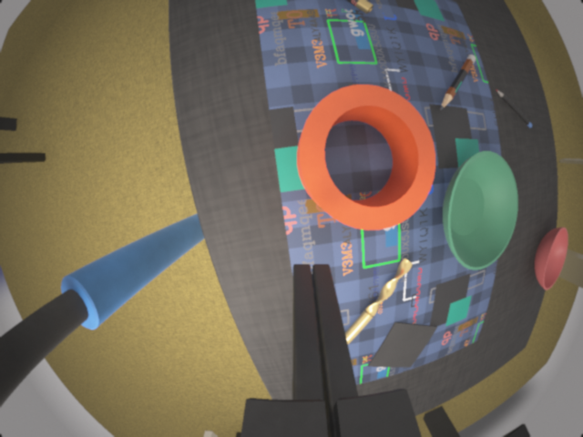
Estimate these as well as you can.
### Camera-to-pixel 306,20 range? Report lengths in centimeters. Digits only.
17.0

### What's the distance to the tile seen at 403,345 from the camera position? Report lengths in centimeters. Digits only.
23.8

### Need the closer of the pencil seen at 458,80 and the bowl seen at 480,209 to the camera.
pencil

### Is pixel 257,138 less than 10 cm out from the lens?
No.

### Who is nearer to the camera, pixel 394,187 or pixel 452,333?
pixel 394,187

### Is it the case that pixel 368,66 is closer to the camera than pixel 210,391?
Yes.

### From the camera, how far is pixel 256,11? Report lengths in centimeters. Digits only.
16.6

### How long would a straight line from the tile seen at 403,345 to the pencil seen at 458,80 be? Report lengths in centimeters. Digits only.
33.2

